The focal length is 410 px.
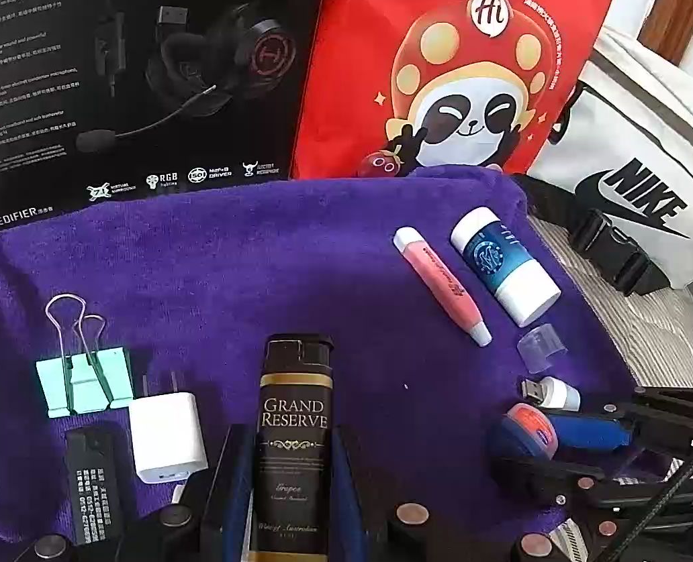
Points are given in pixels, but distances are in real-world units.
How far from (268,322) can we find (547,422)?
5.90 inches

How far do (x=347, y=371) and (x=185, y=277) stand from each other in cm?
9.7

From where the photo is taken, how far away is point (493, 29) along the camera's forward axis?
0.731ft

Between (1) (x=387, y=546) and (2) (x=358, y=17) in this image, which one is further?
(2) (x=358, y=17)

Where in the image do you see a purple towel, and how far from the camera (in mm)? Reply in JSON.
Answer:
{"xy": [231, 269], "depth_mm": 216}

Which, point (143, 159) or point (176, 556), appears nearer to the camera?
point (176, 556)

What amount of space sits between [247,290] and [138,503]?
0.119 m

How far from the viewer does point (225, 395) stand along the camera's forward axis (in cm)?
17.1

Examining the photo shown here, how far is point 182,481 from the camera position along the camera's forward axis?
14.4cm

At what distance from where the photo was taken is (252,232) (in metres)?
0.223

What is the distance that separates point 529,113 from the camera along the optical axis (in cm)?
29.7

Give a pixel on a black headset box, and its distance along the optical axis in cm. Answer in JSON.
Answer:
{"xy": [123, 34], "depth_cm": 15.5}

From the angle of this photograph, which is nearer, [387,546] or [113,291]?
[387,546]

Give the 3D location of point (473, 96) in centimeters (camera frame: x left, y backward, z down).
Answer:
(-9.0, -25.7, -12.9)

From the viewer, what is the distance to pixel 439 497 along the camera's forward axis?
6.48 inches

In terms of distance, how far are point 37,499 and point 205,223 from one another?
158mm

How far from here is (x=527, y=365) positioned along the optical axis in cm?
22.2

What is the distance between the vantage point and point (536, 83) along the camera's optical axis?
271 mm

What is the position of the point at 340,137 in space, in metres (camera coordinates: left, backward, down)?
(0.002, -0.251, -0.091)

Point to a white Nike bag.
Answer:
[647, 182]

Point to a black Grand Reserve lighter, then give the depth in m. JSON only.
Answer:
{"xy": [295, 450], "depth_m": 0.110}

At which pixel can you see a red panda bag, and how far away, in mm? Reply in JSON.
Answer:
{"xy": [459, 27], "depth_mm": 215}

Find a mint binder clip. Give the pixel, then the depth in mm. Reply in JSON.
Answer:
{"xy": [83, 376], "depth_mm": 143}
